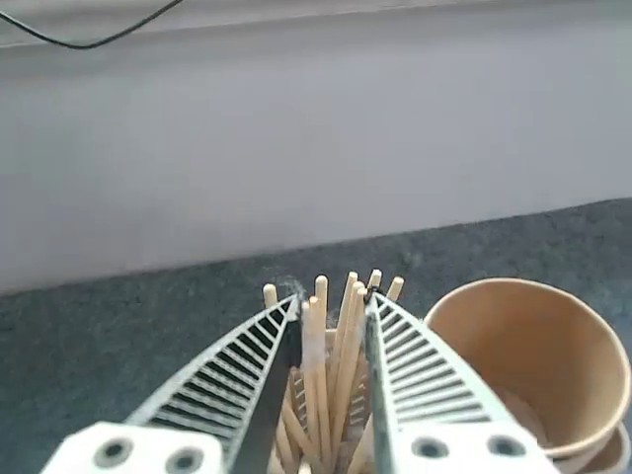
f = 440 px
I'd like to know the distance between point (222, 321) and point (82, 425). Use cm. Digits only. 13.6
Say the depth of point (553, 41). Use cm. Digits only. 34.4
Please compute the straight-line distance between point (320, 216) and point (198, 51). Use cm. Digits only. 19.9
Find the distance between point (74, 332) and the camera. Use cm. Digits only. 42.2
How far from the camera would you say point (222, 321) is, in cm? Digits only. 42.0
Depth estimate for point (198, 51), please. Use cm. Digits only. 31.3
